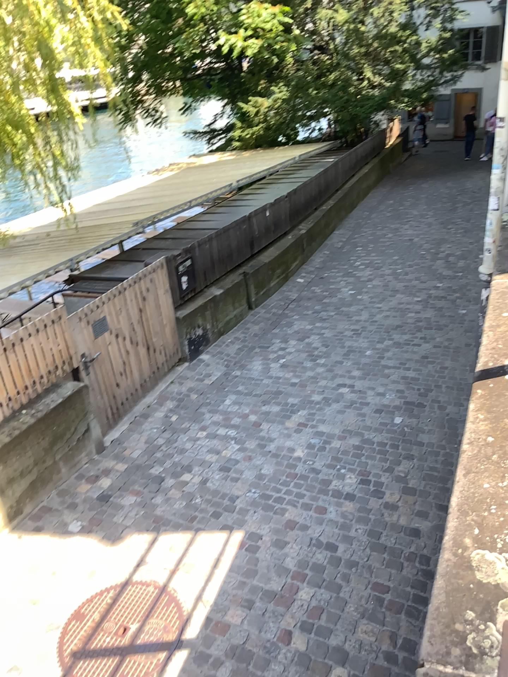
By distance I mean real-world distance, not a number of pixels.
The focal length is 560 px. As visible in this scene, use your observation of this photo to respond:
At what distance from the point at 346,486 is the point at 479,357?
6.90 feet

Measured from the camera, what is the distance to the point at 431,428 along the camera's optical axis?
185 inches

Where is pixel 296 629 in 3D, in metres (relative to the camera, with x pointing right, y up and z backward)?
(0.23, -1.61, -3.10)

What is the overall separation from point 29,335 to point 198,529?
1.85 m

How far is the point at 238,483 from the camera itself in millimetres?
4328

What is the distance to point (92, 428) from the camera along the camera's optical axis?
15.8ft

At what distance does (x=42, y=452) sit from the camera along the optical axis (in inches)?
167

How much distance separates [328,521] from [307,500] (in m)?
0.27

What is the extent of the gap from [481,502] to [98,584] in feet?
8.83

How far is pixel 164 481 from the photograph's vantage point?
4.43m

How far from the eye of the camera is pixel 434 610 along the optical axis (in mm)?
1432

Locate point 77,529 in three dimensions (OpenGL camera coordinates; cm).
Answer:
(-127, -137, -400)

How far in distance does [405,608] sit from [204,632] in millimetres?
1129

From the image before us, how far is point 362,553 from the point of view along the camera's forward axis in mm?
3562

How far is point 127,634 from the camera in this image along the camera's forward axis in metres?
3.15

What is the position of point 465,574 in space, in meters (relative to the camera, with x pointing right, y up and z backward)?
(0.56, -0.63, -1.49)

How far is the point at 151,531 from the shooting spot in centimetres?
394
